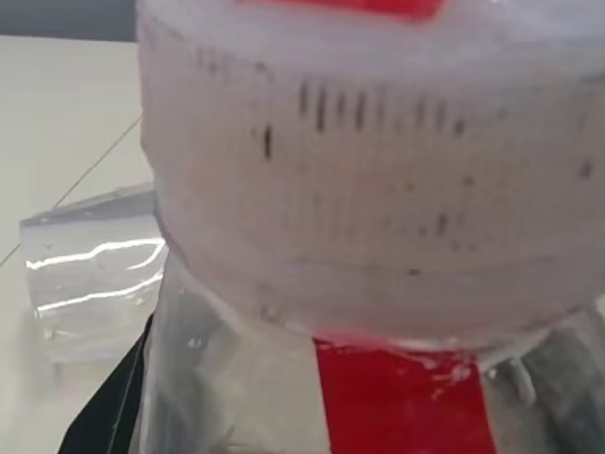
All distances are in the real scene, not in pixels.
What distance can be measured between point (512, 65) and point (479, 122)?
1.2 cm

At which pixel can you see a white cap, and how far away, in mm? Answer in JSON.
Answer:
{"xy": [410, 117], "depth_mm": 64}

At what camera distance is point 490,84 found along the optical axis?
0.228 feet

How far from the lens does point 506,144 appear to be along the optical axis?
0.236 ft

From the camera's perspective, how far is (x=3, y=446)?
21.7 centimetres

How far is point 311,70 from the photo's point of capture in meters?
0.064

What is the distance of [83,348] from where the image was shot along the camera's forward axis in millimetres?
242

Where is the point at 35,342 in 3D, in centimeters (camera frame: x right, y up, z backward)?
(-11.4, -4.9, -26.0)

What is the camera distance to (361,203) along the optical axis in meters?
0.065

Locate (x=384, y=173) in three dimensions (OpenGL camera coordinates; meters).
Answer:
(0.008, 0.005, -0.065)

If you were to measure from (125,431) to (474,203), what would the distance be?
4.5cm

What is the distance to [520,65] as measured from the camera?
0.076 metres

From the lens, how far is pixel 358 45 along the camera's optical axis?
6.7 centimetres
